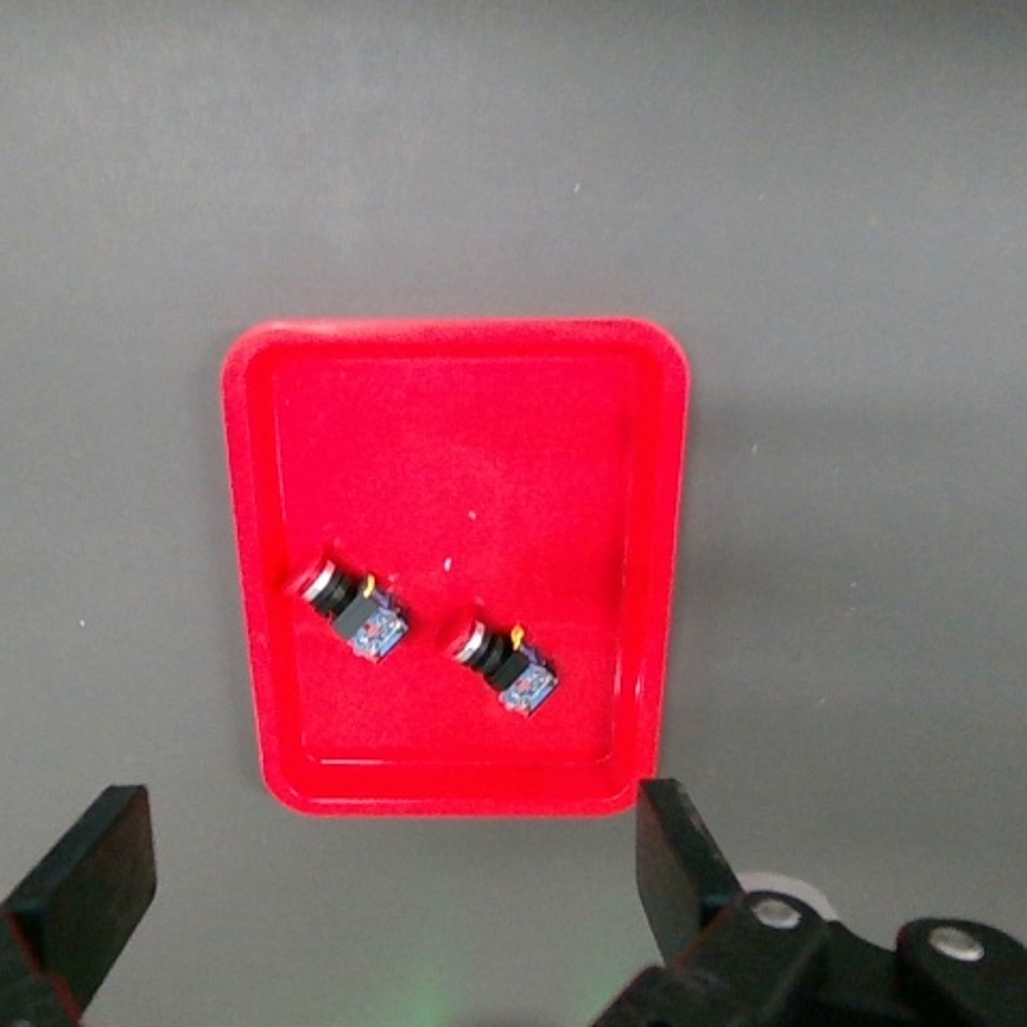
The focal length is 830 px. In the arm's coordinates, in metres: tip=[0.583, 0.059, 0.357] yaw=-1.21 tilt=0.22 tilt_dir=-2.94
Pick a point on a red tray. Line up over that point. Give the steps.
Red tray: pixel (488, 465)
Where the gripper would land: (452, 447)
Error right in the image ≈ 0.022 m
Error up in the image ≈ -0.012 m
Image right, in the arm's axes = (cos(yaw), sin(yaw)) = (cos(-1.21), sin(-1.21)) = (0.353, -0.936)
Image up, in the arm's axes = (-sin(yaw), cos(yaw)) = (0.936, 0.353)
Move = error right × image right + error up × image up = 0.022 × (0.353, -0.936) + (-0.012) × (0.936, 0.353) = (-0.003, -0.025) m
Target = tip + move = (0.583, 0.059) + (-0.003, -0.025) = (0.580, 0.034) m
Length of the move = √((-0.003)² + (-0.025)²) = 0.025 m
Lined up before the move (within 0.02 m)? 0.025 ≥ 0.02, so no
